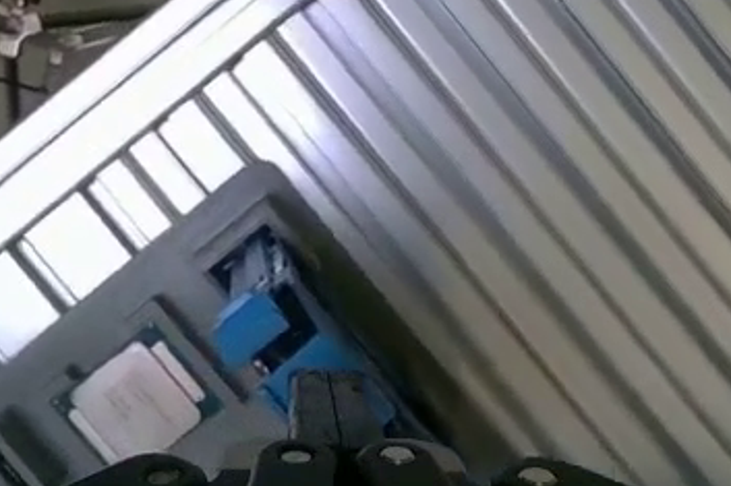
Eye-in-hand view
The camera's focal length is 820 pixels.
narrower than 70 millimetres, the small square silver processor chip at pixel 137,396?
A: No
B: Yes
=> B: Yes
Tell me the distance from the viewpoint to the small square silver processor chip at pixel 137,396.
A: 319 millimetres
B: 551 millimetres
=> A: 319 millimetres
